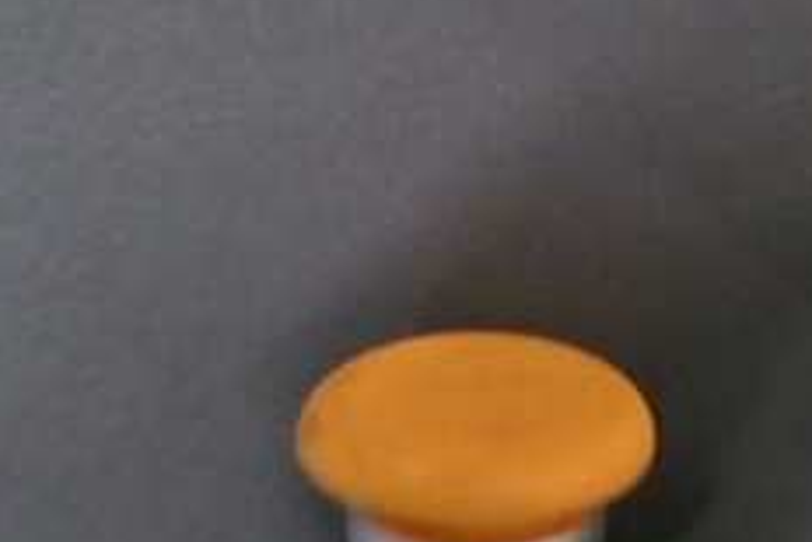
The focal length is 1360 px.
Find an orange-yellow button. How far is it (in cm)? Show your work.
Position in the image: (477, 442)
Opposite edges: (299, 442), (652, 442)
Span in the image = 652 − 299 = 353 px
Physical span ≈ 3.8 cm
Distance from the camera = focal length × physical span / span in the image = 1360 × 3.8 / 353 = 14.6 cm
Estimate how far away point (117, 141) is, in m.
0.157
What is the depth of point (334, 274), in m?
0.162
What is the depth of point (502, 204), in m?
0.160
